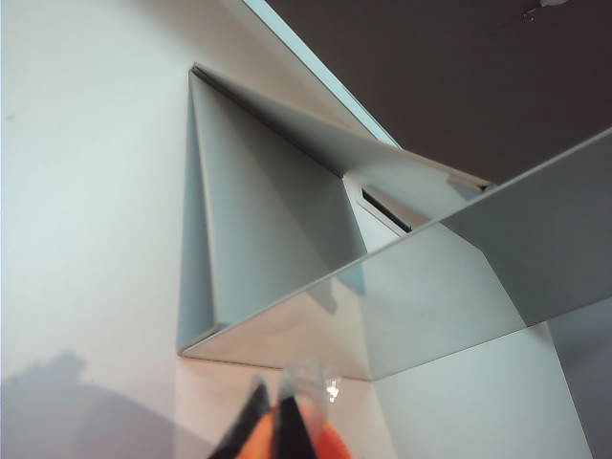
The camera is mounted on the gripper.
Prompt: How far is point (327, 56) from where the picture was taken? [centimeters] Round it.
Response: 48

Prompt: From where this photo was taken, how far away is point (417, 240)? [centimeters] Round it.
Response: 17

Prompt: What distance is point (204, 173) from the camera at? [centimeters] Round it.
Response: 27

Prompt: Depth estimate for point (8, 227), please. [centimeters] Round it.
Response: 18

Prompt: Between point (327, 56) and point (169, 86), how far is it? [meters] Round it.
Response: 0.23

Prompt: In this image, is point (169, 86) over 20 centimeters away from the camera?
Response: yes

